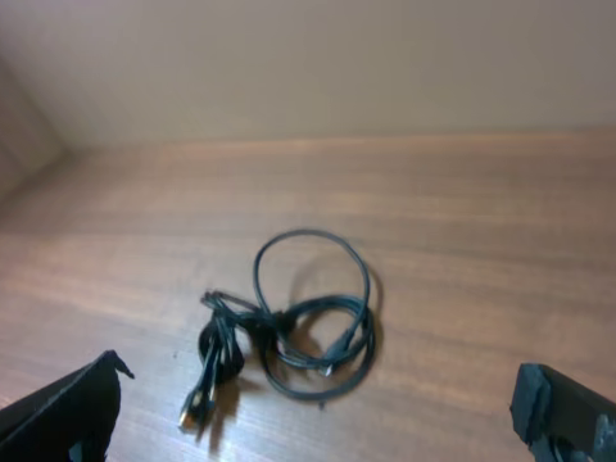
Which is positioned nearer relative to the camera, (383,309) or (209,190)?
(383,309)

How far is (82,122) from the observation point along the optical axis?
0.91 meters

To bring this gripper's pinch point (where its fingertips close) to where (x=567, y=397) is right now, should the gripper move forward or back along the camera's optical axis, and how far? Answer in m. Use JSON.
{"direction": "back", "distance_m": 0.018}

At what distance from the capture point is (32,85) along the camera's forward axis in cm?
88.6

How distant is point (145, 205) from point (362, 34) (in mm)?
425

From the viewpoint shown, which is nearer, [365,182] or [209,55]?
[365,182]

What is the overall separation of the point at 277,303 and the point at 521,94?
0.39 metres

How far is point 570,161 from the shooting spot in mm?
466

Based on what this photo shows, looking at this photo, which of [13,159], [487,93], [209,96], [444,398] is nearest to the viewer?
[444,398]

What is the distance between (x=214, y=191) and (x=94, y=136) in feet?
1.48

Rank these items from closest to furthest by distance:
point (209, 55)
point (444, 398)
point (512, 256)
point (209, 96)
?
point (444, 398)
point (512, 256)
point (209, 55)
point (209, 96)

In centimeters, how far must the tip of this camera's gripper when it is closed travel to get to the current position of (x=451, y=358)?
28.0

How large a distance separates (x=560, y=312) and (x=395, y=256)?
0.16 m

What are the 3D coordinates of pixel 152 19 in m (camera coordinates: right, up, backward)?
(-0.242, 0.329, -0.652)

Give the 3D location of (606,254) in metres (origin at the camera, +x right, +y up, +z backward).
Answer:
(0.271, -0.022, -0.365)

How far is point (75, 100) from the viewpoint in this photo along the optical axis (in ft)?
2.85

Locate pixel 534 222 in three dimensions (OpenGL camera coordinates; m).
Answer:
(0.233, 0.009, -0.416)

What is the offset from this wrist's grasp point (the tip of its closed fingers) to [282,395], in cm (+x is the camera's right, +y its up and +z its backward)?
(-2.5, -10.9, -26.7)

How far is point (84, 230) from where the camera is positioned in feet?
2.25

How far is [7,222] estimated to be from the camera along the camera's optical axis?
31.51 inches

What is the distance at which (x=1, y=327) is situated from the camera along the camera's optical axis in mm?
557

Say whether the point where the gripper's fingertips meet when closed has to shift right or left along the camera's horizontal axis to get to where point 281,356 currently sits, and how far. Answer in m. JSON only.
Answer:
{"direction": "left", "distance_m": 0.027}

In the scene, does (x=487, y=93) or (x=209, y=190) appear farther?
(x=209, y=190)

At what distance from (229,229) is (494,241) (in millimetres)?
333

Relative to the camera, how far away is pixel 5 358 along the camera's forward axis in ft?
1.67

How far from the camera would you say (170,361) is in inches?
16.91

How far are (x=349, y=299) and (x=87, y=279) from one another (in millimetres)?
383
